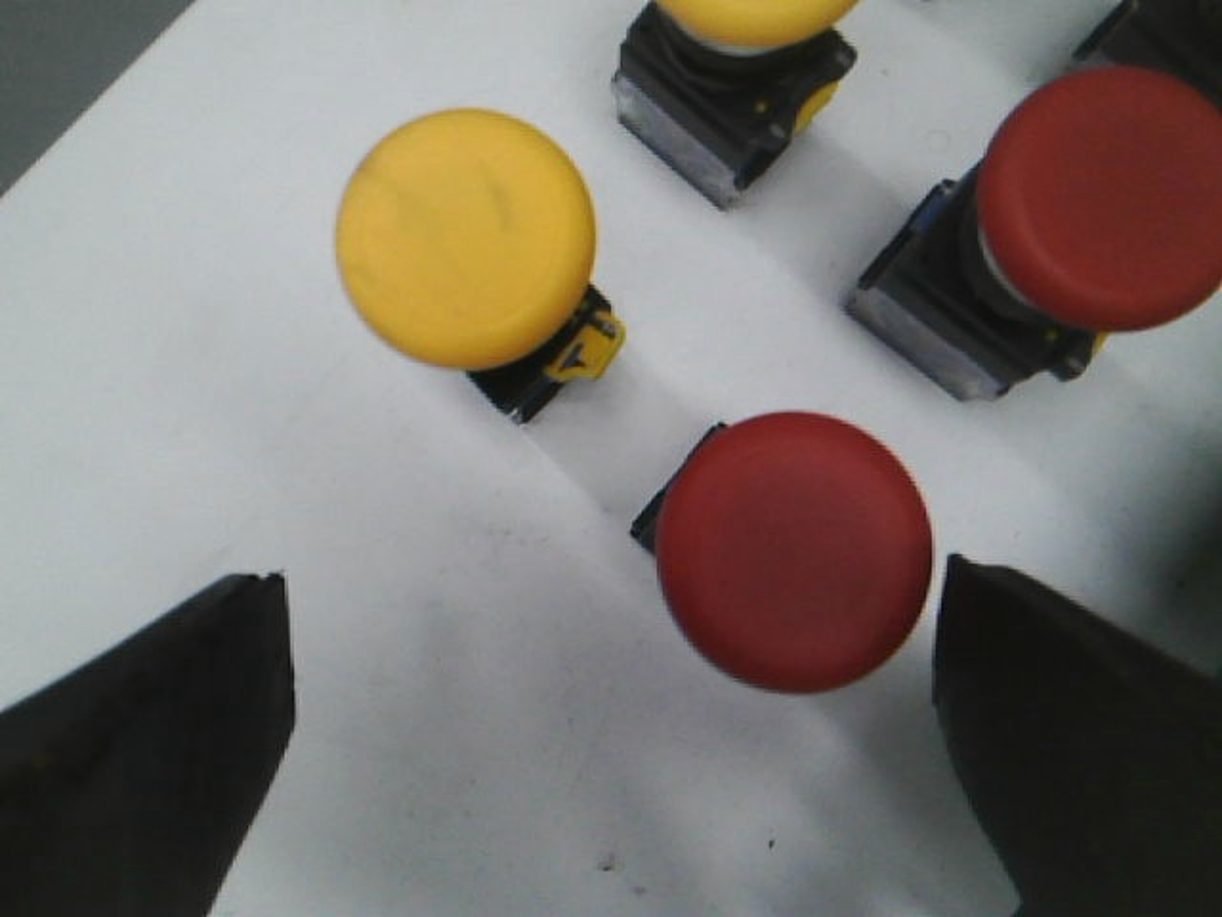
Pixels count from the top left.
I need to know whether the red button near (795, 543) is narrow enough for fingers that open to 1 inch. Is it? No.
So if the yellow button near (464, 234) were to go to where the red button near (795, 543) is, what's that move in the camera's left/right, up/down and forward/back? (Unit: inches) Right by 1.8 inches, down by 1.7 inches, back by 0.2 inches.
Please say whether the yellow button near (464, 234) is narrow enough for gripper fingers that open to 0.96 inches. No.
